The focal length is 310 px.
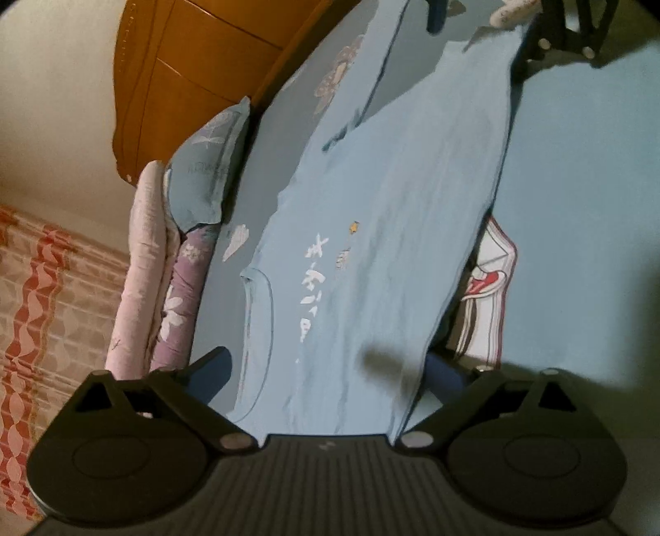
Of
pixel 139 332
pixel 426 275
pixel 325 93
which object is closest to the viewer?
pixel 426 275

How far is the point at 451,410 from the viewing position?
0.229 ft

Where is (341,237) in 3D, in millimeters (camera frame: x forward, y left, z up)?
(245, -12, 33)

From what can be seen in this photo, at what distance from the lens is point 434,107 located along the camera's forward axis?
7.40 inches

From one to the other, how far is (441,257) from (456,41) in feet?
0.638

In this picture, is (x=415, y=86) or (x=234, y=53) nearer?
(x=415, y=86)

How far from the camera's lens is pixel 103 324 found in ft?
5.819

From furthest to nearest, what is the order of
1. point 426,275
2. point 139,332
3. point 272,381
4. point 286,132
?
point 139,332, point 286,132, point 272,381, point 426,275

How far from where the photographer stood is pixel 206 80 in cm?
76.1

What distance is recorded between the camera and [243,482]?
46mm

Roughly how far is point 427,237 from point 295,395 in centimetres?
15.9

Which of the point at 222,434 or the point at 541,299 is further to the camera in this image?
the point at 541,299

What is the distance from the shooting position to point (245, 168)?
2.471 feet

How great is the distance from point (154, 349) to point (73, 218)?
80.08 inches

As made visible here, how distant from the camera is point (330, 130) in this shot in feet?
1.113

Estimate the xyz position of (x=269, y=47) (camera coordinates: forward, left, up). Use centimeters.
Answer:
(64.3, 15.2, 61.9)

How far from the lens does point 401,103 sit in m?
0.225

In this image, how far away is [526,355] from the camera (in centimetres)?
9.9

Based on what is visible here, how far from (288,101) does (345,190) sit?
516 mm

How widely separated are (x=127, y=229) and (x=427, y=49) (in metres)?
2.467

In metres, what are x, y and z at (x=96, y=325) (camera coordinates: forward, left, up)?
(1.740, 1.650, -0.338)

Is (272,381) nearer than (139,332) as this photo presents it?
Yes

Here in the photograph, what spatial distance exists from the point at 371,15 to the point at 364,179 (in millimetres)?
402
